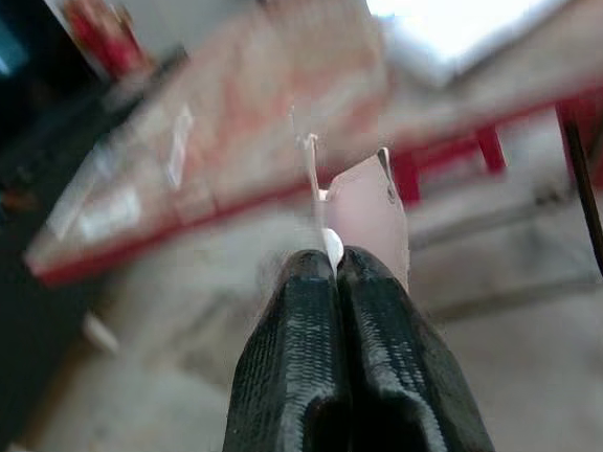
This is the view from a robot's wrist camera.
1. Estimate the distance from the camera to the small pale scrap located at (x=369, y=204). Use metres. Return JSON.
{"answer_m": 0.130}
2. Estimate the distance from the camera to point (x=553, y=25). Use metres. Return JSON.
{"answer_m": 0.313}
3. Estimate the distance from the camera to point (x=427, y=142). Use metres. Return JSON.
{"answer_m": 0.273}
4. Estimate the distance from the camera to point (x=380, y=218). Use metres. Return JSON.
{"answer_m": 0.128}
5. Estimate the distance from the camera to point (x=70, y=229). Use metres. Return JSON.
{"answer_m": 0.391}
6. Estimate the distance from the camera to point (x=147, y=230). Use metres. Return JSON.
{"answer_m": 0.330}
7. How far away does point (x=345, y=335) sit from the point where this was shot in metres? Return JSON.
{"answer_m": 0.067}
